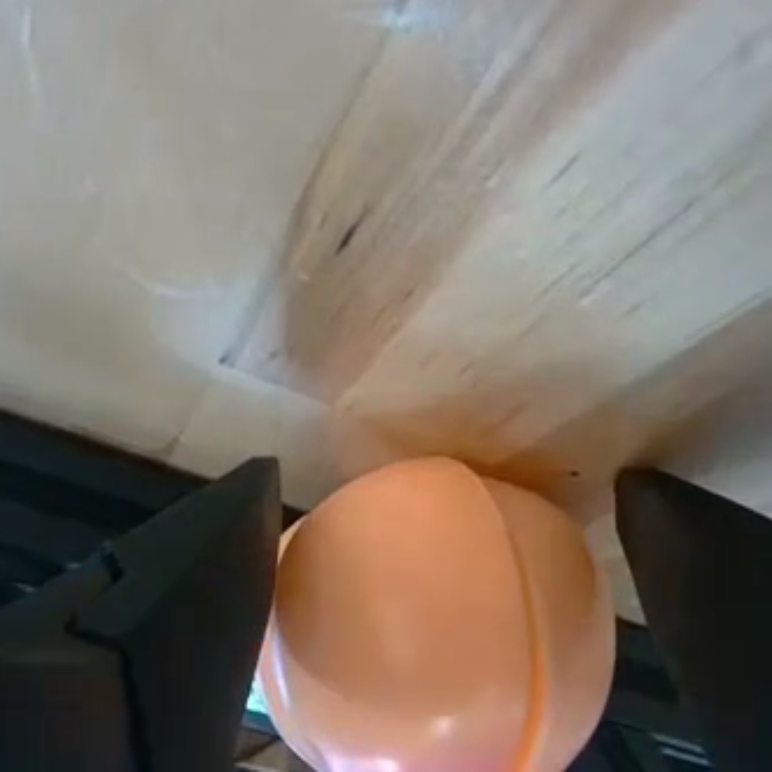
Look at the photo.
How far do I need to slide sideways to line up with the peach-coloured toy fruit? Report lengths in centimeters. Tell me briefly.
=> About 0.3 cm to the left, I think.
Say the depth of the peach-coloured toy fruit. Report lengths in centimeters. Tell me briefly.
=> 10.0 cm from the camera.
